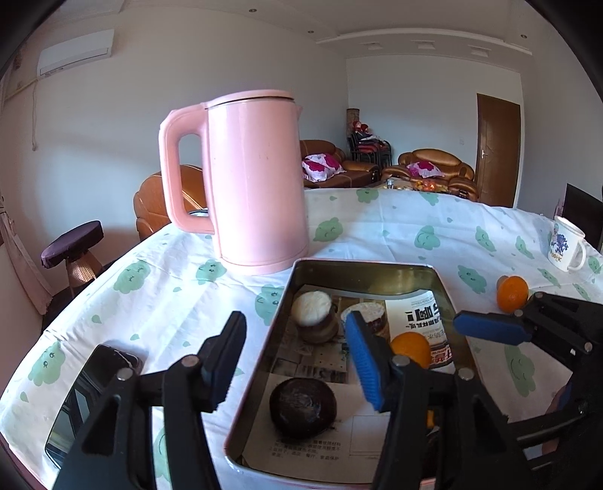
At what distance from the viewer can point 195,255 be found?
33.8cm

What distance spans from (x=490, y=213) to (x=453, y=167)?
3.481 m

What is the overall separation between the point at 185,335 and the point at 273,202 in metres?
0.177

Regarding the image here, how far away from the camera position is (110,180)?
1.504 meters

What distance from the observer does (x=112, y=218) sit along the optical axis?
1.631 m

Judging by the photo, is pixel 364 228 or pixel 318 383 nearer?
pixel 318 383

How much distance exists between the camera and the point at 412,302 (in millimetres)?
221

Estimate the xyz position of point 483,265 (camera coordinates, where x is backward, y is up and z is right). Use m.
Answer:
(-0.274, -0.013, 0.298)

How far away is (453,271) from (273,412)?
0.963 feet

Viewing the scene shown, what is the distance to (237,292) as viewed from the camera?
10.45 inches

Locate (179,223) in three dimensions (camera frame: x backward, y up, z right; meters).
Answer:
(-0.264, 0.043, -0.146)

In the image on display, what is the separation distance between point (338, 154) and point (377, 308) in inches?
147.22

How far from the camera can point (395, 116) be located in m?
3.405

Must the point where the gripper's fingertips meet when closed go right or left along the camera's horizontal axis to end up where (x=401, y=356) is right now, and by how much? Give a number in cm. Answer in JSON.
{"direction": "right", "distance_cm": 4.1}

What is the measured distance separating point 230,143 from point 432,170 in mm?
3502

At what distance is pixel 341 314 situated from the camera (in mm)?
217

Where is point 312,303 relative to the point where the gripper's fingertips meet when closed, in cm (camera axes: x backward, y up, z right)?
(-4.9, -0.2, 1.4)

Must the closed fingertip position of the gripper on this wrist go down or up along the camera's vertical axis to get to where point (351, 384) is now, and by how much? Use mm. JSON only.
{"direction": "down", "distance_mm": 62}

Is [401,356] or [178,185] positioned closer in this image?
[401,356]

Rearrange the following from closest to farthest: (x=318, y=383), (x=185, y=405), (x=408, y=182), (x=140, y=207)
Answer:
1. (x=185, y=405)
2. (x=318, y=383)
3. (x=140, y=207)
4. (x=408, y=182)

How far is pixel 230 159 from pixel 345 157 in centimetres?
391.1

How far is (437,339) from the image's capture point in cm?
17.1

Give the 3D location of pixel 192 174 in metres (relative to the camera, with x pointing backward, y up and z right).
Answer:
(-1.153, 0.473, -0.584)

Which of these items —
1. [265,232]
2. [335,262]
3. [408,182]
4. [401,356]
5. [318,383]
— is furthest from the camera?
[408,182]

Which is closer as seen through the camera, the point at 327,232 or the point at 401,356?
the point at 401,356

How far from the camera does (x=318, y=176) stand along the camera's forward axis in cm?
252.7

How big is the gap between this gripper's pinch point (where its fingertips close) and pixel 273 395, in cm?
5.3
